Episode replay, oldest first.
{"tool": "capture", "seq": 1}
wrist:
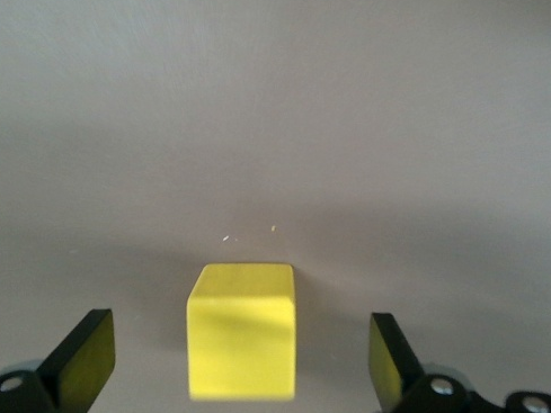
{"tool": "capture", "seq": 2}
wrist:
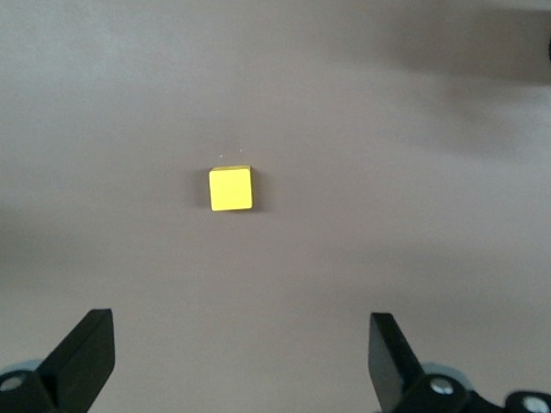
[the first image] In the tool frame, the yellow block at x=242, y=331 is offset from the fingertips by 0 cm to the left, 2 cm down and 3 cm forward.
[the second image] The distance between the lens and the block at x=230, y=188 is 54 cm.
